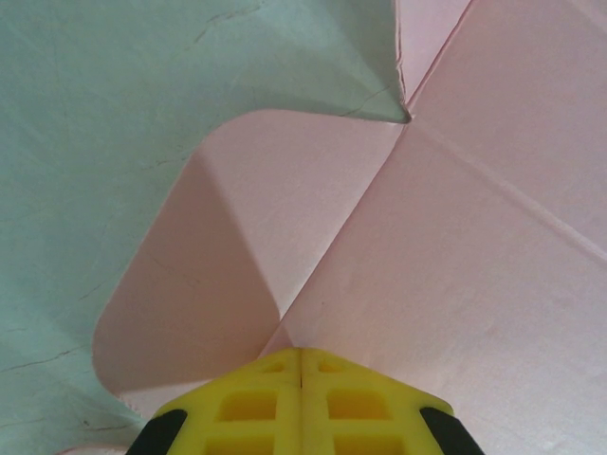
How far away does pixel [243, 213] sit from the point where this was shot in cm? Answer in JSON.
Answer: {"result_cm": 8.7}
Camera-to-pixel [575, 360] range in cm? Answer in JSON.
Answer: {"result_cm": 10.2}
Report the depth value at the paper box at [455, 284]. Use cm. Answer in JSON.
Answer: {"result_cm": 9.4}
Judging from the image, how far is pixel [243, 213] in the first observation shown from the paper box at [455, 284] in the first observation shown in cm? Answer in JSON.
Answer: {"result_cm": 5.6}
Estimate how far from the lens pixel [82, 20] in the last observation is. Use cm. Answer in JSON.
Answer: {"result_cm": 7.6}
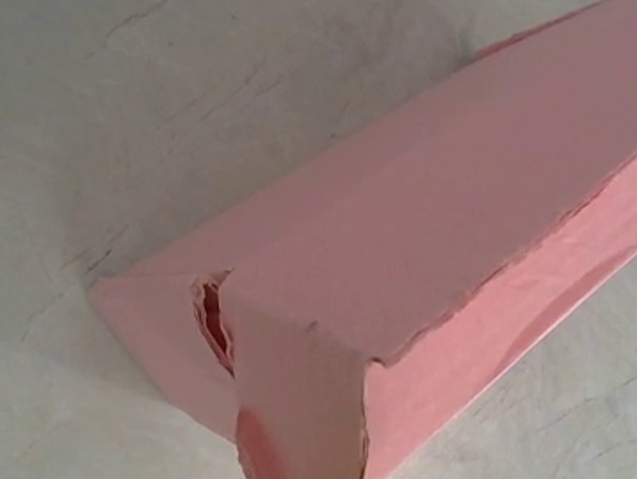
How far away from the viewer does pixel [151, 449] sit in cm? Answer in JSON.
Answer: {"result_cm": 19.5}
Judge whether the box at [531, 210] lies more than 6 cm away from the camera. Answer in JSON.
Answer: {"result": true}
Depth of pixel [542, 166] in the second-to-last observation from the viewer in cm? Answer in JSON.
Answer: {"result_cm": 9.0}
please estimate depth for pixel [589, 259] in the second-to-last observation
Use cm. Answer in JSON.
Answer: {"result_cm": 9.6}
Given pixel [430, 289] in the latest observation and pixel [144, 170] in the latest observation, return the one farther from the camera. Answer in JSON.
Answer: {"result": "pixel [144, 170] in the latest observation"}
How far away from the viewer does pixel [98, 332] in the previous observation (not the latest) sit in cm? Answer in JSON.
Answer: {"result_cm": 9.0}
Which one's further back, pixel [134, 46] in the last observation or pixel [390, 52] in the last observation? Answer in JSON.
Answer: {"result": "pixel [390, 52] in the last observation"}
